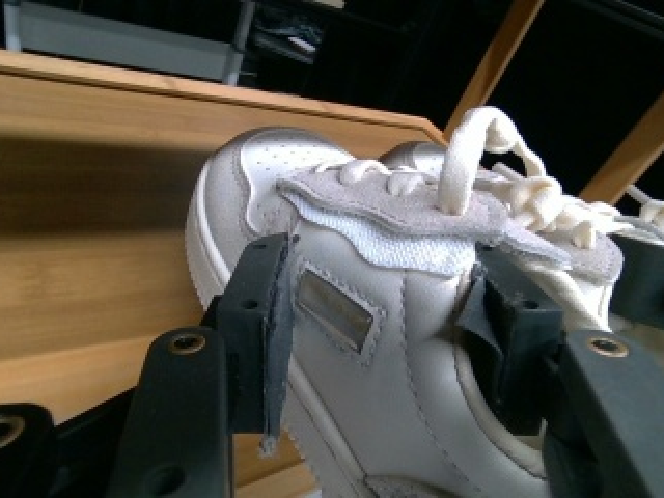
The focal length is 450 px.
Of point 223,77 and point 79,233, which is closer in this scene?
point 79,233

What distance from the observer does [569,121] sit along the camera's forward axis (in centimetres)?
107.4

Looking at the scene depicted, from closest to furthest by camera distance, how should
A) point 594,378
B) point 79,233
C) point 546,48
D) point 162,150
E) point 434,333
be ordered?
1. point 594,378
2. point 434,333
3. point 79,233
4. point 162,150
5. point 546,48

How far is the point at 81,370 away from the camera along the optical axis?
0.418 ft

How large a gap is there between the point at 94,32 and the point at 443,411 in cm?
181.7

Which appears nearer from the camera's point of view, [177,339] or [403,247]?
[177,339]

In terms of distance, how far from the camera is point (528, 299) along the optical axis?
0.251 feet

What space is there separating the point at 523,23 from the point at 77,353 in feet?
1.212

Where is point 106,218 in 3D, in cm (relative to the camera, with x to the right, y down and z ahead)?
(-9.2, -1.2, 18.3)

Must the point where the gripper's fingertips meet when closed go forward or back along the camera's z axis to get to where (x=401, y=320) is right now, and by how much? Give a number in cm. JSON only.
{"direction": "back", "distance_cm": 2.4}

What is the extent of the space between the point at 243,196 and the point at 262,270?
1.97 inches

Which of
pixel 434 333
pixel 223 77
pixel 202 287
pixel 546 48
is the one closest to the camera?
pixel 434 333

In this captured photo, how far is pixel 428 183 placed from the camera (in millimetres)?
118

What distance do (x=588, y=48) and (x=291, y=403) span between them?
1.199 meters

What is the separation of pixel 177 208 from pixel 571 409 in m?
0.179

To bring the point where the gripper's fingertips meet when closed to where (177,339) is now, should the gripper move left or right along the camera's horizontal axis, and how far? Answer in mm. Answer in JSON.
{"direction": "left", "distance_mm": 33}

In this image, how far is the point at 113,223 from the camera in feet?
0.599

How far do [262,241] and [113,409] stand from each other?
43 mm

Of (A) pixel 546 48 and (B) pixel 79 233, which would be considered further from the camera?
(A) pixel 546 48

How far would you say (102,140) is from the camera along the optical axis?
0.733 ft

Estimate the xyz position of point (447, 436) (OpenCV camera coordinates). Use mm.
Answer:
(21, 35, 83)

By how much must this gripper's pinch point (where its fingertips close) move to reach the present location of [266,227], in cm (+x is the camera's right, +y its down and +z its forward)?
(-2.7, -1.3, 0.8)

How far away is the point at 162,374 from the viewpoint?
0.062 metres

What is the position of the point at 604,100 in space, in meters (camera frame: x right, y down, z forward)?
(0.617, -0.335, 1.013)

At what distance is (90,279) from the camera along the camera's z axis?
158 mm

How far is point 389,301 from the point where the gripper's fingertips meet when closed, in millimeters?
23

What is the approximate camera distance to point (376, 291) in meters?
0.093
